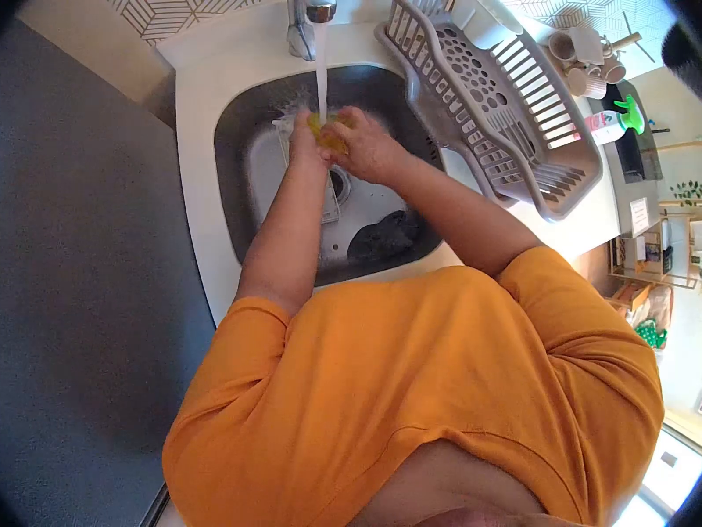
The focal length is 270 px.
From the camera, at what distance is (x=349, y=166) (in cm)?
36.7

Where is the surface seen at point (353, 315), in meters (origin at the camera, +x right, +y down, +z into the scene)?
(0.002, 0.045, 0.230)

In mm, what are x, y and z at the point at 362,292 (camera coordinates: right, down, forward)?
(11, 27, 256)

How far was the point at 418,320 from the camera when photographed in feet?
0.701

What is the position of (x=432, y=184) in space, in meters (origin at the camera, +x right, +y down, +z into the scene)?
(0.105, -0.101, 0.325)

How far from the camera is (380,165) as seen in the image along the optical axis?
13.66 inches

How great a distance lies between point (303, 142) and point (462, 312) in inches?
13.31

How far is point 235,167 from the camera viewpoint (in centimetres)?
54.9

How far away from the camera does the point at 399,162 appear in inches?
13.45

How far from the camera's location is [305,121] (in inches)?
15.82

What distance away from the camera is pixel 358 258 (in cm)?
61.7

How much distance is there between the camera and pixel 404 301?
0.234 meters

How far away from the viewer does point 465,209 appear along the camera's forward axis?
304 millimetres
